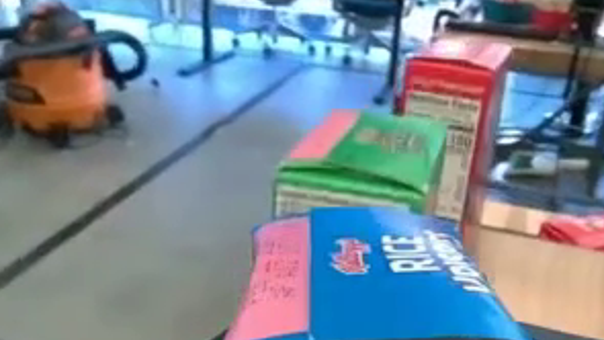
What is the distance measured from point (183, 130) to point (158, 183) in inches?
30.80

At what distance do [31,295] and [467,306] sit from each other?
2244 millimetres

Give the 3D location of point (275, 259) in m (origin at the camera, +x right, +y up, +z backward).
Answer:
(-0.004, -0.014, -0.105)

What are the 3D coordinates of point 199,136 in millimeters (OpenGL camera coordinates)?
(-558, 177, -3661)

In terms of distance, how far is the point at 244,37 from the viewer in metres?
5.40

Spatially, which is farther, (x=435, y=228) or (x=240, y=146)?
(x=240, y=146)

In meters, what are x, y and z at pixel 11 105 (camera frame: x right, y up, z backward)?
(-1.411, 0.308, -3.259)

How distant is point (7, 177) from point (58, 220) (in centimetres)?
55.1

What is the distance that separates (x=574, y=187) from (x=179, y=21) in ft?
10.71

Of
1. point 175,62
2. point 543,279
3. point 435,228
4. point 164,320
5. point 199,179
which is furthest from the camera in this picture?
point 175,62

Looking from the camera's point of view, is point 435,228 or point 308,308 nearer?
point 308,308

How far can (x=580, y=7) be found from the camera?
197.4 cm

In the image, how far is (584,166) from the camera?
310.0 cm

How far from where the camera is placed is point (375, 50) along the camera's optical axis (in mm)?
5069

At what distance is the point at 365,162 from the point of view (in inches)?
7.51

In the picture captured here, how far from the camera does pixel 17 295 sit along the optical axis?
2101 millimetres

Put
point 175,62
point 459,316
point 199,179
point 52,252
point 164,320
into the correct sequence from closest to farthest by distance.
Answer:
point 459,316
point 164,320
point 52,252
point 199,179
point 175,62

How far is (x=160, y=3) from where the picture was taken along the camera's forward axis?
199.83 inches

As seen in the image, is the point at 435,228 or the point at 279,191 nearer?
the point at 435,228

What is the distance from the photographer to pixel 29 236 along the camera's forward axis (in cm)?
248.8

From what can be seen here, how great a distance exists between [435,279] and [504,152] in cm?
322.7

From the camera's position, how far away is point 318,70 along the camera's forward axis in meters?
5.11

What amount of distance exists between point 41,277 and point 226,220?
766 mm
